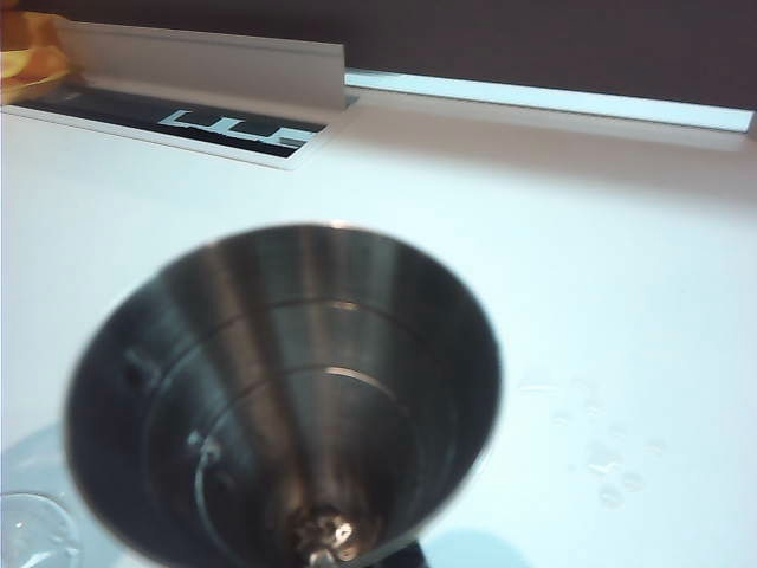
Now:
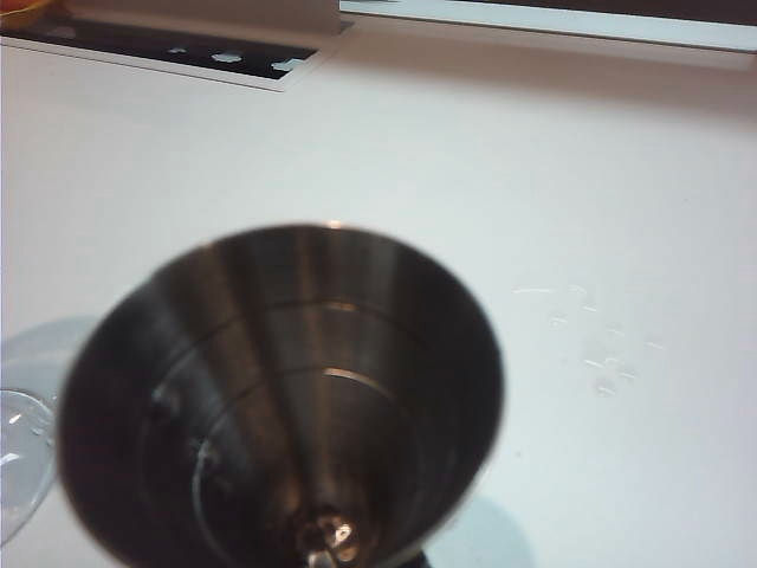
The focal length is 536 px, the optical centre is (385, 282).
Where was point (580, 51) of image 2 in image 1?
[575, 131]
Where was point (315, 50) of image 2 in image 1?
[323, 126]
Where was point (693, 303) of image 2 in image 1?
[693, 404]
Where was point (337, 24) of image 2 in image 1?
[343, 98]
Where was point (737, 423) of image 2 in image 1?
[737, 534]
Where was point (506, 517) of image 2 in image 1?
out of view
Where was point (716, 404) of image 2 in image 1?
[717, 514]
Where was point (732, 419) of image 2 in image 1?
[733, 530]
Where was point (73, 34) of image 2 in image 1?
[85, 105]
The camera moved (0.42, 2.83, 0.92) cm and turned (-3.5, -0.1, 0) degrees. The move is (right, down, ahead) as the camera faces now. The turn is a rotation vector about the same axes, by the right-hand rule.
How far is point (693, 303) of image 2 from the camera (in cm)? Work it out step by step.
Same point in image 1: (693, 404)
Lens distortion: small
Without the rotation = (693, 404) rotated by (3.5, 0.1, 0) degrees = (691, 370)
Disparity in y = 370 − 303 = 67 px
Pixels from centre = 370 − 282 = 88 px
Depth = (focal length × move down − pixels from centre × move ahead) ÷ disparity = (536 × 2.83 − 88 × 0.92) ÷ 67 = (1516.88 − 80.96) ÷ 67 = 1435.92 ÷ 67 = 21.4 cm
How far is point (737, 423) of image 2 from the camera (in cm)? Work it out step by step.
Same point in image 1: (737, 534)
Lens distortion: small
Without the rotation = (737, 534) rotated by (3.5, 0.1, 0) degrees = (729, 495)
Disparity in y = 495 − 423 = 72 px
Pixels from centre = 495 − 282 = 213 px
Depth = (focal length × move down − pixels from centre × move ahead) ÷ disparity = (536 × 2.83 − 213 × 0.92) ÷ 72 = (1516.88 − 195.96) ÷ 72 = 1320.92 ÷ 72 = 18.3 cm
